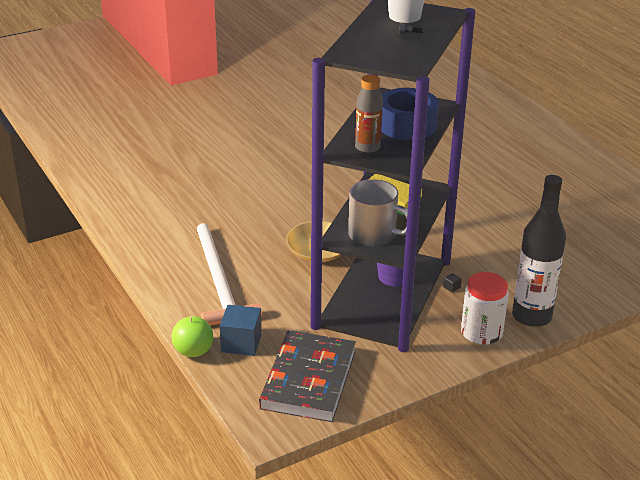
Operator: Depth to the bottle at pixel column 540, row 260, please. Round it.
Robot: about 1.9 metres
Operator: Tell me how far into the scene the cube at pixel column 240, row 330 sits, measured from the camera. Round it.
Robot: about 1.9 metres
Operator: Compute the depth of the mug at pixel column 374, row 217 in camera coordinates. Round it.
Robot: about 1.9 metres
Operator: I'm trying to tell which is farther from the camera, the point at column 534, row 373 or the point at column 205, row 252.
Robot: the point at column 534, row 373
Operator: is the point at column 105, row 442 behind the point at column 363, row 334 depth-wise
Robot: yes
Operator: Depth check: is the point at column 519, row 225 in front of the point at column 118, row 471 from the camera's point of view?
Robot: yes
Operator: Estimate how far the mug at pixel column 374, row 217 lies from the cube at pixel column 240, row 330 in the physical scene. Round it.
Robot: about 0.3 metres
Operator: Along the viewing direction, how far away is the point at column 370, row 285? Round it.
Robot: about 2.1 metres
